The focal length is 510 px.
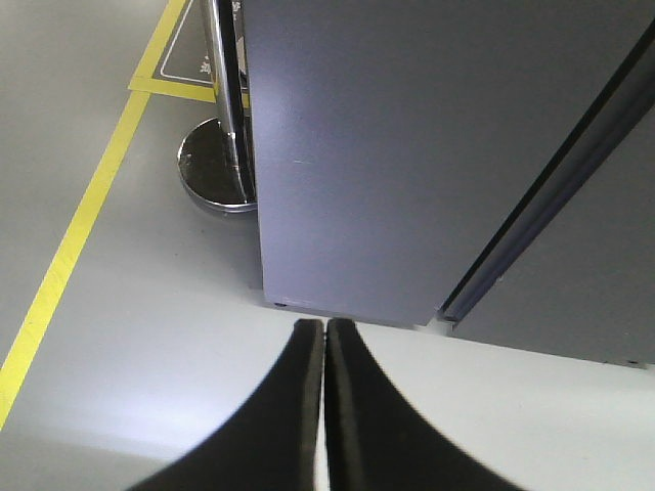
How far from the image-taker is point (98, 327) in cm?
98.4

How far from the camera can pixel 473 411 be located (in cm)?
112.4

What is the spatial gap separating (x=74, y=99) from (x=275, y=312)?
2.700 feet

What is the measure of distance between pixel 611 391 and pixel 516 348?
0.233 metres

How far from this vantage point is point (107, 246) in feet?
3.610

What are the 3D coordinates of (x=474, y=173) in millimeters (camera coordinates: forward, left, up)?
(667, -191, 74)

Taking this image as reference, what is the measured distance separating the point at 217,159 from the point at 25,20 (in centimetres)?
83.0

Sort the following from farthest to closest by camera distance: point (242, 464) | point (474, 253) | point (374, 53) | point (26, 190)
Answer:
point (26, 190) → point (474, 253) → point (374, 53) → point (242, 464)

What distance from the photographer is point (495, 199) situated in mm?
715

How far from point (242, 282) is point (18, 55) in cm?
101.6

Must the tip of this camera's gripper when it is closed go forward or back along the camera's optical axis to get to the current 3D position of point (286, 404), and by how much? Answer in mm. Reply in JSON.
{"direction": "back", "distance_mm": 43}

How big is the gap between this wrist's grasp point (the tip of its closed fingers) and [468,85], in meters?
0.489

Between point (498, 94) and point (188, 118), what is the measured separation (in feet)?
3.723

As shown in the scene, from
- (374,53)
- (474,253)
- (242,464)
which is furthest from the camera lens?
(474,253)

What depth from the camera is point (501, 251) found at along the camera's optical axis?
83.4 cm

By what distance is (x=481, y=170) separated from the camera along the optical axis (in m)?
0.661

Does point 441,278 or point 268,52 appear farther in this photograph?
point 441,278

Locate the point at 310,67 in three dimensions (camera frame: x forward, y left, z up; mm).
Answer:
(562, 21, 182)

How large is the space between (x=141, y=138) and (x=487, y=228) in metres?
0.957

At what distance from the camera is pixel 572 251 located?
0.795 m

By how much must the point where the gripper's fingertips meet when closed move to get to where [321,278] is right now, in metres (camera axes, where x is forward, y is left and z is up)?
(0.896, 0.016, -0.070)

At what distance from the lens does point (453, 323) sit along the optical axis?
3.851 feet

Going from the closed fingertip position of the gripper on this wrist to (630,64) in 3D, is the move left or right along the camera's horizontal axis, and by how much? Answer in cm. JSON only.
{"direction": "right", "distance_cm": 29.9}

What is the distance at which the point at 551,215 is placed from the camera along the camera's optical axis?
2.367 feet

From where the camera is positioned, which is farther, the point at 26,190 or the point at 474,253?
the point at 26,190

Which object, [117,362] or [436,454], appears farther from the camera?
[117,362]

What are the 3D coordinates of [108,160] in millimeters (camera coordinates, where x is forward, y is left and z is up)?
(1280, 561, 177)
